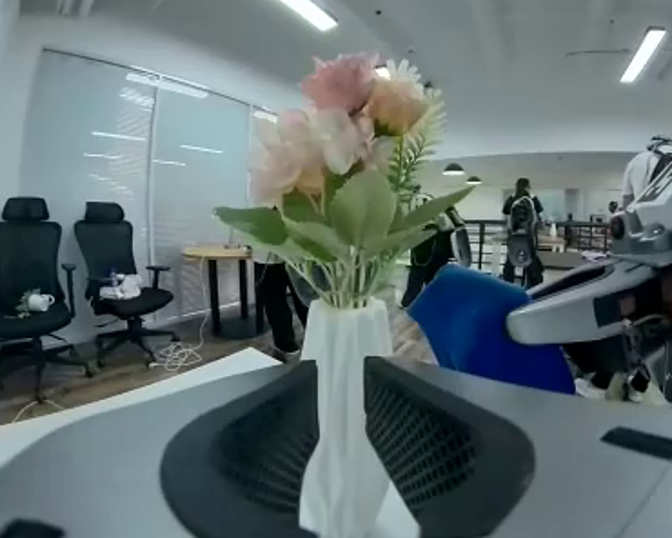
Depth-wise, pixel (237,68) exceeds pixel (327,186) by 239 cm.
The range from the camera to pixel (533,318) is 14 cm.
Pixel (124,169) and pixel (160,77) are 96 cm apart.
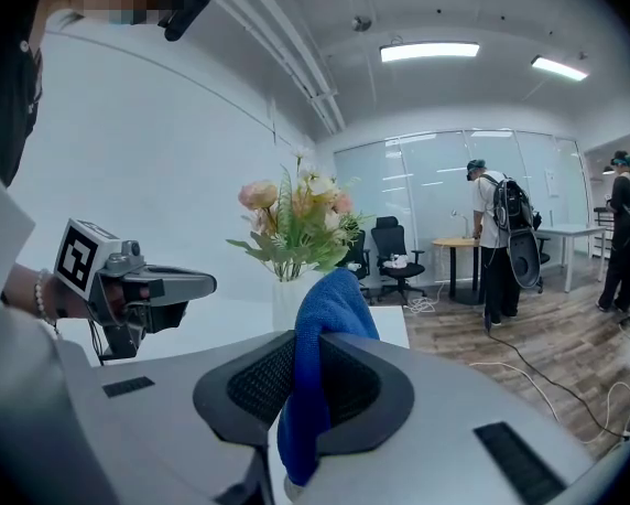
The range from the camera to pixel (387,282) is 246 cm.
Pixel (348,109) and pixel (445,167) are 184 cm apart.
